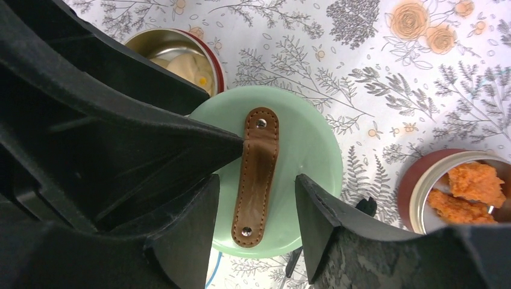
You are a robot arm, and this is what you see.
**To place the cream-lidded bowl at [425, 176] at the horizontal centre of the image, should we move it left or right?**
Left

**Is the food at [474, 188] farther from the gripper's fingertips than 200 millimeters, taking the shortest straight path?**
Yep

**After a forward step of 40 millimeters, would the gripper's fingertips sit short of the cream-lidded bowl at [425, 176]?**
Yep

